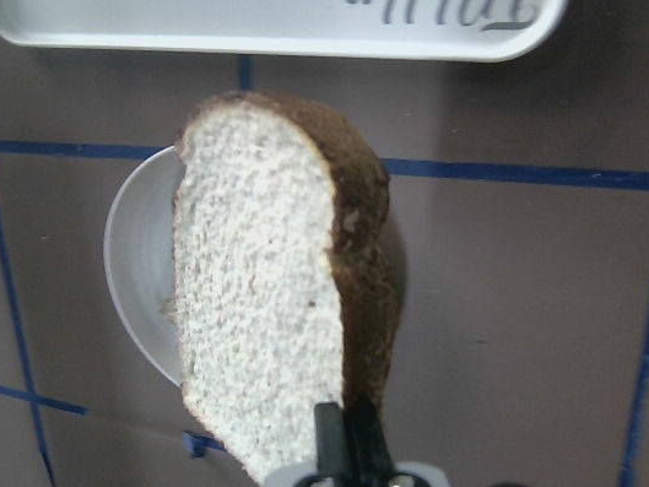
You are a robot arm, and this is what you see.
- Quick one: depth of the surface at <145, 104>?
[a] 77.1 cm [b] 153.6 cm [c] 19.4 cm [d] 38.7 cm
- [d] 38.7 cm
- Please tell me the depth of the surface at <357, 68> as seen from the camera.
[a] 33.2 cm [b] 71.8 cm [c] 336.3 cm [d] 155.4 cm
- [a] 33.2 cm
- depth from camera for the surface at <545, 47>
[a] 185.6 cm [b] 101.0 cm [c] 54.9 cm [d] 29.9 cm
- [d] 29.9 cm
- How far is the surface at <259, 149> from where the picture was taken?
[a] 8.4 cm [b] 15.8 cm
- [b] 15.8 cm
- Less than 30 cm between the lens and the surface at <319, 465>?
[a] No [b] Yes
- [b] Yes
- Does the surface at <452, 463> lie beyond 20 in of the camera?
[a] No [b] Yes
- [a] No
